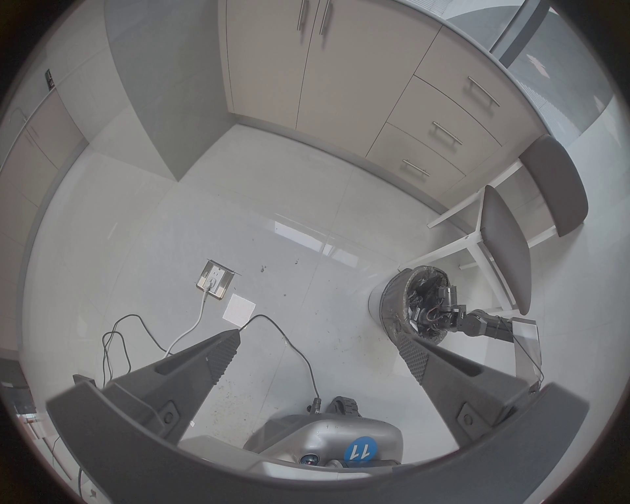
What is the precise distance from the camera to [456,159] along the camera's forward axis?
549mm

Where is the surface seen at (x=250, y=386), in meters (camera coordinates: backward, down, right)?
(-0.491, 0.488, -0.232)

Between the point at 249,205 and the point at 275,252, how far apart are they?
0.804ft

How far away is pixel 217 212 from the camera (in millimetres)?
656

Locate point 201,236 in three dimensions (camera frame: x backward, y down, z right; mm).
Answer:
(-614, -64, -461)

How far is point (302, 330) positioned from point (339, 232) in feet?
1.425

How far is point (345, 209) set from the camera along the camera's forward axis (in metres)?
0.785

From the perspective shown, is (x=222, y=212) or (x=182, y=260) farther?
(x=222, y=212)

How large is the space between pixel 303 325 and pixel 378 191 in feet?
2.506

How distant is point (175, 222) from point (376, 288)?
3.025ft

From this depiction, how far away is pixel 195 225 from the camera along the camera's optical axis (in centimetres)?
62.0

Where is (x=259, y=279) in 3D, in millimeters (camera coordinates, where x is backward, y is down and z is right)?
(-616, 104, -206)

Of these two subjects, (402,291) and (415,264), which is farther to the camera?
(415,264)

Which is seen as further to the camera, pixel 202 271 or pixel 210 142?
pixel 210 142

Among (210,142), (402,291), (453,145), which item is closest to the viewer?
(402,291)

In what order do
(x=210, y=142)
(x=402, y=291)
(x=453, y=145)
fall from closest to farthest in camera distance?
(x=402, y=291) → (x=453, y=145) → (x=210, y=142)

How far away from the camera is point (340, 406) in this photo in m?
0.451

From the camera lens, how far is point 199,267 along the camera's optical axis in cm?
58.0

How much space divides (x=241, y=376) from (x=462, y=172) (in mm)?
1257

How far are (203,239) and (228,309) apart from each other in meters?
0.299

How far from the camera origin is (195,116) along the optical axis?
0.536m

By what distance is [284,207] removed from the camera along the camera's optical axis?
724 millimetres

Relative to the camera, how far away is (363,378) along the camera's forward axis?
57.1 centimetres
